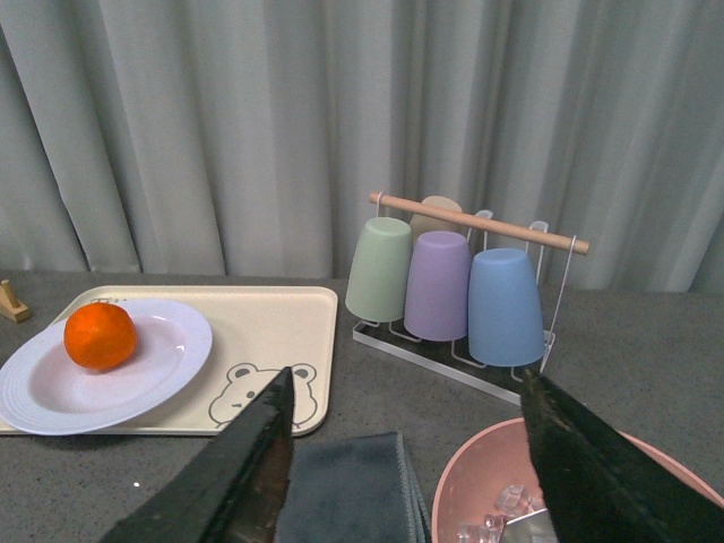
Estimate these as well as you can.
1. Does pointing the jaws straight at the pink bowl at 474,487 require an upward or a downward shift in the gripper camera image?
Down from the camera's view.
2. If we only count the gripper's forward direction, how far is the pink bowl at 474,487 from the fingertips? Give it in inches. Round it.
6 inches from the fingertips.
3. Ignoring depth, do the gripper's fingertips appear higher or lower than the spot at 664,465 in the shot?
The gripper's fingertips are higher in the shot.
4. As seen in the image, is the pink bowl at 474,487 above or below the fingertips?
The pink bowl at 474,487 appears below the fingertips in the image.
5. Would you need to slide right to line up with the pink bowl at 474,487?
Yes
